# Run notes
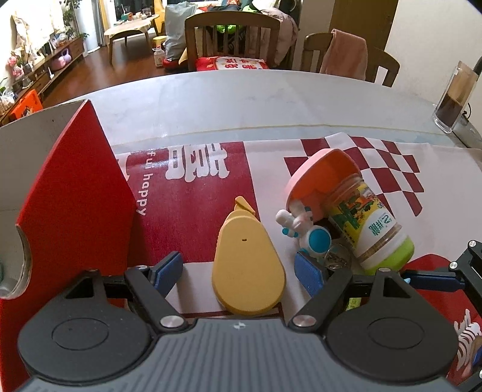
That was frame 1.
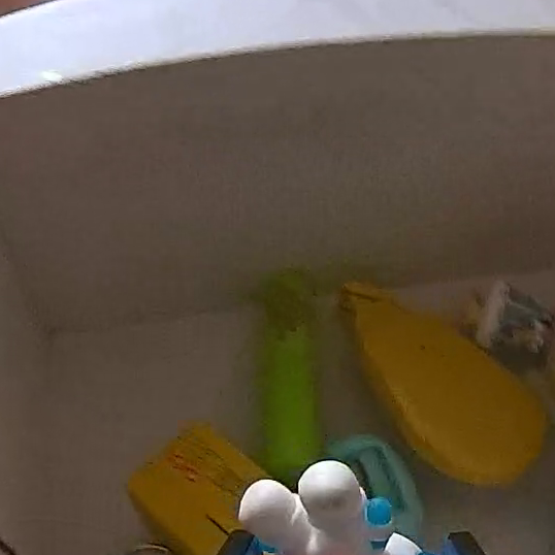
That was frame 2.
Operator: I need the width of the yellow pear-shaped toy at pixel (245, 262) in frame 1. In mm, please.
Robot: 46 millimetres
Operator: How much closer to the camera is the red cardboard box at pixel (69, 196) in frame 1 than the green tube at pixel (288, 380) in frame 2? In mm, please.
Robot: 153 millimetres
